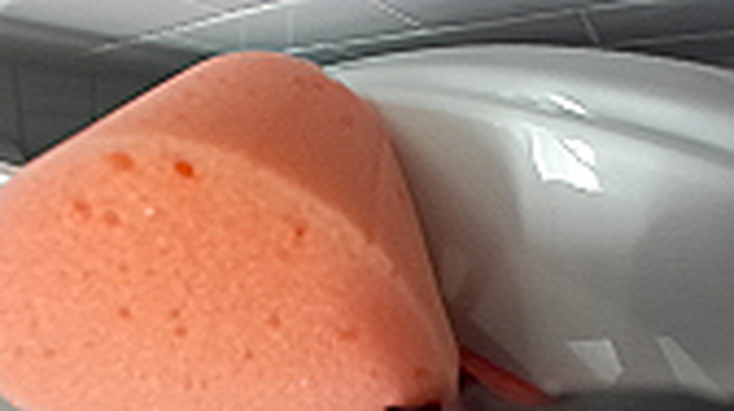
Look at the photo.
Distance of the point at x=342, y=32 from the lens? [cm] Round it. 22 cm
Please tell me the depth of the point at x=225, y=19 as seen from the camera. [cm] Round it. 23 cm
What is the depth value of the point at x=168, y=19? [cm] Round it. 24 cm
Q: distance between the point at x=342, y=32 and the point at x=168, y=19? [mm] 112 mm
